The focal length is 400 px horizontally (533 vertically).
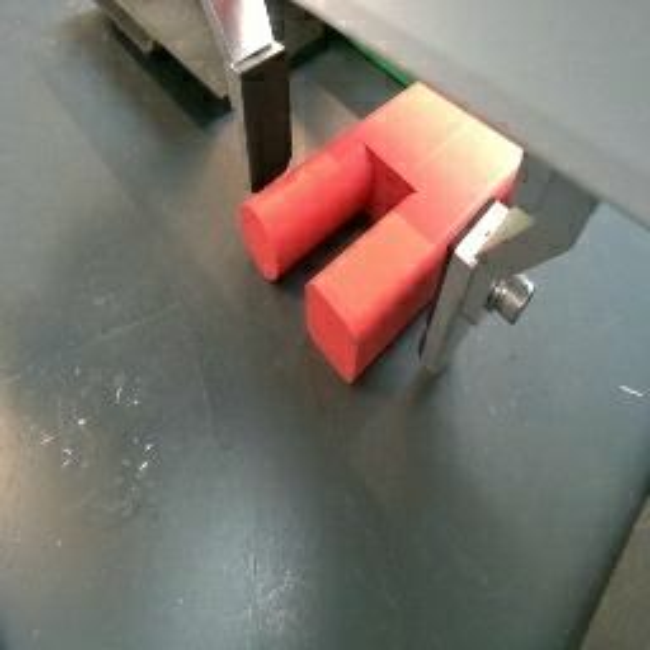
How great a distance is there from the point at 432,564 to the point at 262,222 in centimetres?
9.6

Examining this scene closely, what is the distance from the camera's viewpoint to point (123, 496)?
118mm

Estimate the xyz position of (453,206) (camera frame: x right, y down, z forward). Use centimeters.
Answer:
(4.8, -3.2, 14.0)

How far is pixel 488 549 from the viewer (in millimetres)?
114

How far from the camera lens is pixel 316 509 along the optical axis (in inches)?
4.62

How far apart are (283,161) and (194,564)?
0.12 meters

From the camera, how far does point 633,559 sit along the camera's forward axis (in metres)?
0.10

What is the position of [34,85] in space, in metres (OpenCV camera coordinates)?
(-0.149, -0.096, 0.208)

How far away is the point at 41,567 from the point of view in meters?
0.11

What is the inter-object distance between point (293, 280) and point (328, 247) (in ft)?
0.06

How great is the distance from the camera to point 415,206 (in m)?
0.14

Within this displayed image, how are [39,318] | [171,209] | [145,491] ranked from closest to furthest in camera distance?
[145,491] < [39,318] < [171,209]

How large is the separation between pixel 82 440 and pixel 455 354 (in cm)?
12.7

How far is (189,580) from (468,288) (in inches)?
3.89

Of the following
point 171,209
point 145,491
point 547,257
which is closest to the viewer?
point 547,257

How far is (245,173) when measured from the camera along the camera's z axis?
17.8 centimetres

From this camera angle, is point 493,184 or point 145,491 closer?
point 145,491

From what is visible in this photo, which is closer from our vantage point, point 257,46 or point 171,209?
point 257,46

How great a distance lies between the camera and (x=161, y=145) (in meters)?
0.19

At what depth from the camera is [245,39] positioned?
0.14m

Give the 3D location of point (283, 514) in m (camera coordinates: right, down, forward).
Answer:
(-0.010, 0.041, 0.117)

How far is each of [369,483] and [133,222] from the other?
0.12 m
